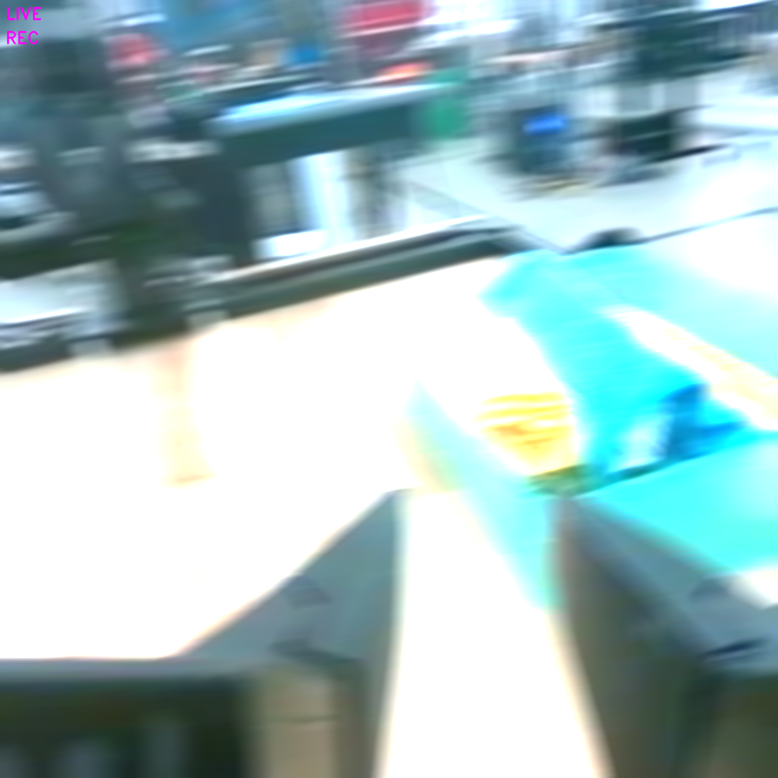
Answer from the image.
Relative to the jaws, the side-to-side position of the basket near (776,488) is one hundred thirty-one millimetres to the right.
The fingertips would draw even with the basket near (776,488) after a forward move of one hundred forty-six millimetres.
